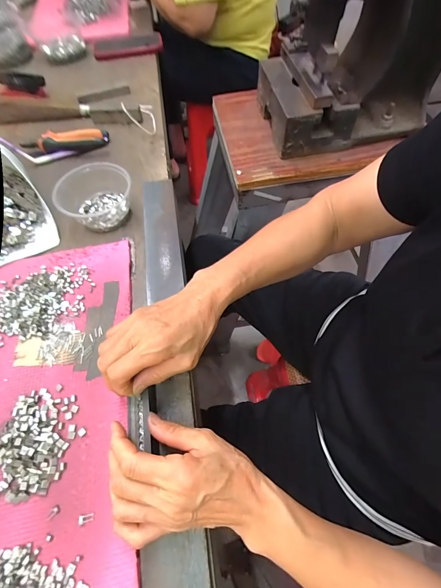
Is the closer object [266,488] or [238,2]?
[266,488]

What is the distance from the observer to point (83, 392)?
307 mm

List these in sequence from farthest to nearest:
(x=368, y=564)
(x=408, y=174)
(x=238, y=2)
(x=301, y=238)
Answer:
(x=238, y=2) > (x=301, y=238) > (x=408, y=174) > (x=368, y=564)

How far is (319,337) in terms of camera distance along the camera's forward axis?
18.24 inches

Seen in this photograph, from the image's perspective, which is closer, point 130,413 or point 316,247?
point 130,413

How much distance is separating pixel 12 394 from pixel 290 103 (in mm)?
586

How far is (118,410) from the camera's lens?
299mm

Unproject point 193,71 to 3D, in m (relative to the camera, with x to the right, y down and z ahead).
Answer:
(-0.090, -0.729, 0.936)

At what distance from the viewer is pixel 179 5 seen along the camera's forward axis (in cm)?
75.6

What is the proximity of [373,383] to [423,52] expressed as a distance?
21.69 inches

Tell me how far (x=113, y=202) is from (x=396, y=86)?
532 millimetres

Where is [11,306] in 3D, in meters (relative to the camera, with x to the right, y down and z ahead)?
(-0.257, 0.015, 0.350)

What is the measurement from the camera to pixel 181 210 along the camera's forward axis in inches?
55.08

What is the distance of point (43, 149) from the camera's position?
50.0 centimetres

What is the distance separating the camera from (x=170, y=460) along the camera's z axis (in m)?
0.23

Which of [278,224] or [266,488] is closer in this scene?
[266,488]

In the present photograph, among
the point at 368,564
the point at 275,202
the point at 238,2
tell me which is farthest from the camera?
the point at 238,2

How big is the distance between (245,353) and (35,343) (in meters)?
0.82

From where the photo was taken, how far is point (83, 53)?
67.7cm

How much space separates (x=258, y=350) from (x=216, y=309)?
77.6 centimetres

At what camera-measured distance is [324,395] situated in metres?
0.38

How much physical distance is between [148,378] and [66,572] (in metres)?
0.17

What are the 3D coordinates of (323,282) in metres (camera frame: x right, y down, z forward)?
(0.190, -0.022, 0.525)
